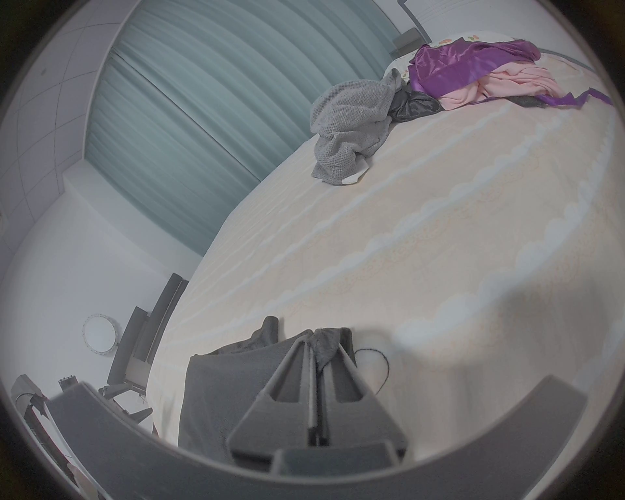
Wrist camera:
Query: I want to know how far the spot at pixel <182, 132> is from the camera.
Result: about 110.0 centimeters
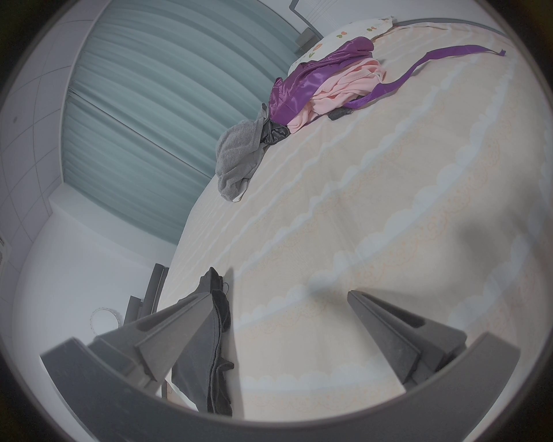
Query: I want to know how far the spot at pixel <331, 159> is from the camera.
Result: about 17.9 centimeters
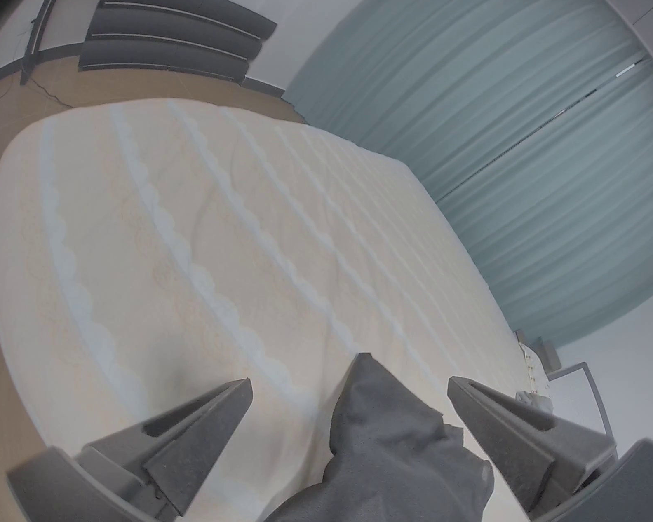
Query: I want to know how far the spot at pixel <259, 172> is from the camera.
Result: about 24.6 centimeters
